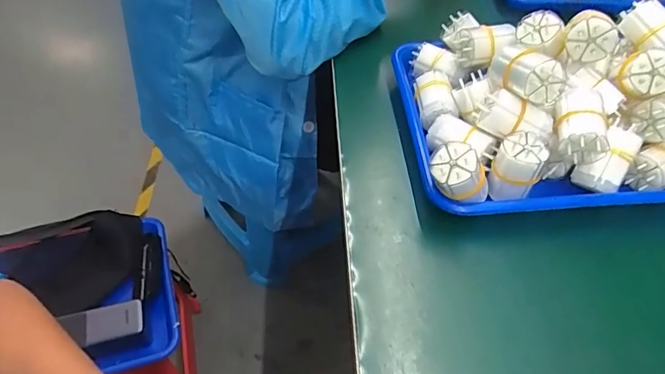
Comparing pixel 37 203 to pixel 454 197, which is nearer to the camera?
pixel 454 197

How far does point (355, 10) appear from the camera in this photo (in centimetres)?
55.5

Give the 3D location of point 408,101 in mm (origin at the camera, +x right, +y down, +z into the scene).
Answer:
(76, -86, 463)

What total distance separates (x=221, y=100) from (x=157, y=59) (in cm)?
13.8

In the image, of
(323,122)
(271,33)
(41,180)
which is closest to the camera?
(271,33)

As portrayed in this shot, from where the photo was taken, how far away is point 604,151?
38.3cm

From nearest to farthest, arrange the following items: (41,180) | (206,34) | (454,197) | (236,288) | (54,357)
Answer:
(54,357)
(454,197)
(206,34)
(236,288)
(41,180)

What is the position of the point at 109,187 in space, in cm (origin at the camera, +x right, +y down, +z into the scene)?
(-76.9, 0.3, 158.8)

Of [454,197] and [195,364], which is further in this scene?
[195,364]

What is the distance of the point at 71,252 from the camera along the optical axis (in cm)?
74.8

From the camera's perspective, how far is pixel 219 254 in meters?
1.207

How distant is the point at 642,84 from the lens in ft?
1.313

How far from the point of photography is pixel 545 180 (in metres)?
0.428

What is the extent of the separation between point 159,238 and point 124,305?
11.6 cm

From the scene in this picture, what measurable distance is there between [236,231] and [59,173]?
2.798 feet

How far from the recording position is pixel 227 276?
3.857ft

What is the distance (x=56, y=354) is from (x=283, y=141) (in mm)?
539

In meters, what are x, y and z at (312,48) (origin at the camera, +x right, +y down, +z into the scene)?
(-0.024, -0.161, 0.536)

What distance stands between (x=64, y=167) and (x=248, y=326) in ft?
3.107

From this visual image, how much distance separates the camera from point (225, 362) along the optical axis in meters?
1.051

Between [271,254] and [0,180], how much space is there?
3.415 ft

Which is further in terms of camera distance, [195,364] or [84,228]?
[195,364]

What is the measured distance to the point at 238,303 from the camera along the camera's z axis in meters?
1.137
